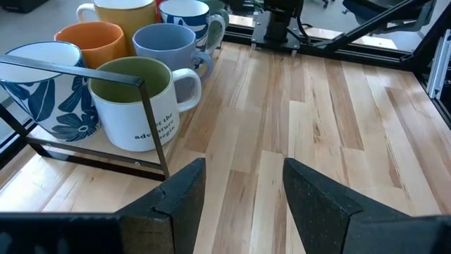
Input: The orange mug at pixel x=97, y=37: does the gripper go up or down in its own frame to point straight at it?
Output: In the end effector's frame, the vertical direction toward the orange mug at pixel x=97, y=37 is up.
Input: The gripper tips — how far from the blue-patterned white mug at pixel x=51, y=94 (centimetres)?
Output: The blue-patterned white mug at pixel x=51, y=94 is 24.4 cm away.
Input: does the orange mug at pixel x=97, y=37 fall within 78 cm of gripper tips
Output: yes
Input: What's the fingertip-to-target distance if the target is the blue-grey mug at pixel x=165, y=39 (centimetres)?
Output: It's 31.1 cm.
